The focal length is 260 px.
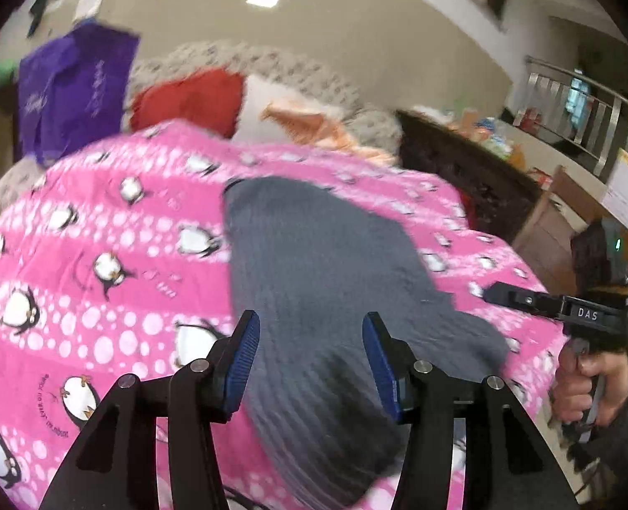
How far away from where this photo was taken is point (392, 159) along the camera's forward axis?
2.726ft

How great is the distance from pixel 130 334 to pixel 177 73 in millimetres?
1009

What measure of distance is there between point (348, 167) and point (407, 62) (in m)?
1.187

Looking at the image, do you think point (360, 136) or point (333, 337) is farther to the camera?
point (360, 136)

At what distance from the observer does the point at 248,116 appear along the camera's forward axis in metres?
0.771

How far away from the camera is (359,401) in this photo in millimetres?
130

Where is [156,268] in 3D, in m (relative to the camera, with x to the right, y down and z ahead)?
(-0.161, 0.014, 0.227)

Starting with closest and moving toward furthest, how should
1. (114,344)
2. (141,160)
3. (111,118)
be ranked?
(114,344)
(141,160)
(111,118)

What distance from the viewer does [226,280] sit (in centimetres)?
25.3

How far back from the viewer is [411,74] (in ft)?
3.882

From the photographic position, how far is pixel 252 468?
12.5 centimetres

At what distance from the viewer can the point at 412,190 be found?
23.28 inches

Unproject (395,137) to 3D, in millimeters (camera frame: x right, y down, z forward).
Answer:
(396, -574, 1116)

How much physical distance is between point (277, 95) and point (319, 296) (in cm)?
84.7

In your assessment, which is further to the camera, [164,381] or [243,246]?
[243,246]

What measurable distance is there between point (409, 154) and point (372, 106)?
371 millimetres

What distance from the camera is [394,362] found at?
80 millimetres

